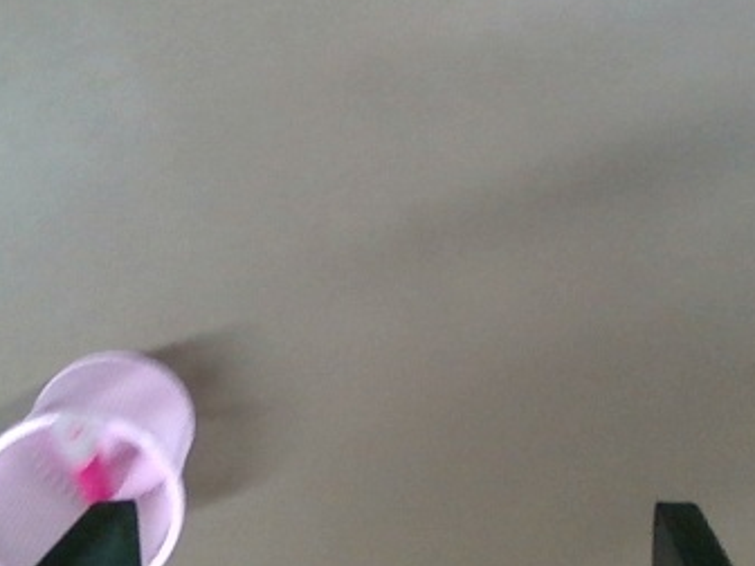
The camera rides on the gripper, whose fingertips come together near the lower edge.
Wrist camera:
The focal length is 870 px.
The left/right gap between the gripper fingers and the pink cup measures 19.8 centimetres left.
The camera depth at the pink cup is 41.5 centimetres.
